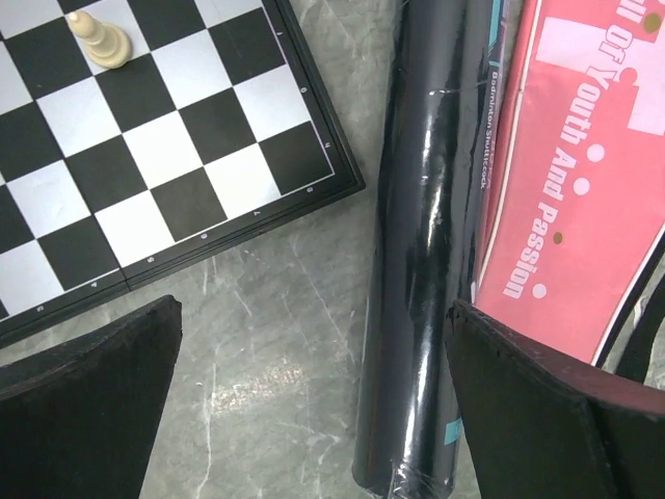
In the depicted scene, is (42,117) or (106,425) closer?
(106,425)

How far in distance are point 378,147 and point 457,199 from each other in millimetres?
78

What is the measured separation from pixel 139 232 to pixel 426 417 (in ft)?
0.665

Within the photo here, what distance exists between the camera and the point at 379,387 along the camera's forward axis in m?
0.265

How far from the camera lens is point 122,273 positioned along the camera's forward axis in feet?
0.898

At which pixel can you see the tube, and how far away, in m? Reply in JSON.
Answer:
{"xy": [427, 208], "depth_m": 0.245}

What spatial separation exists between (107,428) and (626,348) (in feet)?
1.192

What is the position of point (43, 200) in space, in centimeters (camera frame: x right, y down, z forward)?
(-17.1, -2.9, 26.3)

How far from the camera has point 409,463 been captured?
0.262 m

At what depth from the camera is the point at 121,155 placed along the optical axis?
265mm

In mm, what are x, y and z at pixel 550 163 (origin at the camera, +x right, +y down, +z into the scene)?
(146, -58, 300)

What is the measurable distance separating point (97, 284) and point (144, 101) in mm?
114

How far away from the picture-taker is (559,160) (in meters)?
0.301

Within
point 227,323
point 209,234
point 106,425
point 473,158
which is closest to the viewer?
point 106,425

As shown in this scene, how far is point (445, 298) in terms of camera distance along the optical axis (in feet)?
0.830

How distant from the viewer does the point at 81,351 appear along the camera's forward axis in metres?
0.094

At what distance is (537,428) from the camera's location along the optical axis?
8.2 cm

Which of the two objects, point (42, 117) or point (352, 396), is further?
point (352, 396)
